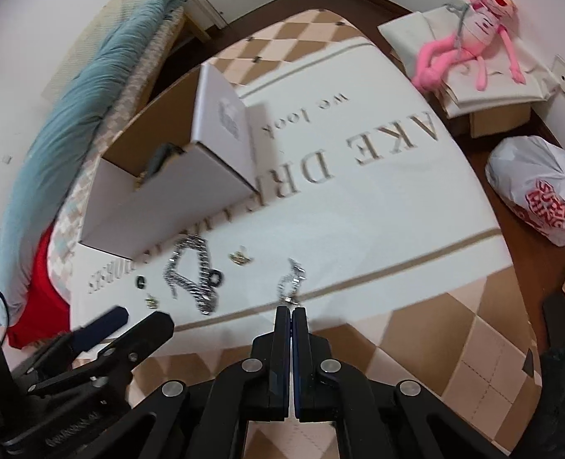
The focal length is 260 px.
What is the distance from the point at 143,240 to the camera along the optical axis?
22.3 cm

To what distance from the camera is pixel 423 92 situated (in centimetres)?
41.3

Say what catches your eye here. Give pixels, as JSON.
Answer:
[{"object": "white plastic bag", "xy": [541, 191]}, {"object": "teal blanket", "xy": [77, 104]}, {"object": "thin silver bracelet", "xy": [292, 280]}, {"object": "pink plush toy", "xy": [475, 21]}]

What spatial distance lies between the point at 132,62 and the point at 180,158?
3.007 feet

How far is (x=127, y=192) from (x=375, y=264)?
0.950ft

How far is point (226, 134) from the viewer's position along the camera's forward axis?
6.89 inches

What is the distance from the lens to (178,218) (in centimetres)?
20.6

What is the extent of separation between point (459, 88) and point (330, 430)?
61.3cm

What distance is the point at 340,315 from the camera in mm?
140

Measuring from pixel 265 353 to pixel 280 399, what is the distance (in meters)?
0.02

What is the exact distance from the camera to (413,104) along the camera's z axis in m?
0.16

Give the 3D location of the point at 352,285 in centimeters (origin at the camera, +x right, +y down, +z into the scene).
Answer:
(4.1, 3.2, 14.3)

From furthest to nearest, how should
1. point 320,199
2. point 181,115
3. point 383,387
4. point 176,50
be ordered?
point 176,50 > point 181,115 > point 320,199 > point 383,387

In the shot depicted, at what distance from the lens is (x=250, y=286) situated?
17.3 cm

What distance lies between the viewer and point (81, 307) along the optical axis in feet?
0.98

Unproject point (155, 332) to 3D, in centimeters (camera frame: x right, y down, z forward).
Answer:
(-7.3, 5.7, 12.5)

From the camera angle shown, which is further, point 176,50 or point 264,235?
point 176,50

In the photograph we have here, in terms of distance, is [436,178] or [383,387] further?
[436,178]
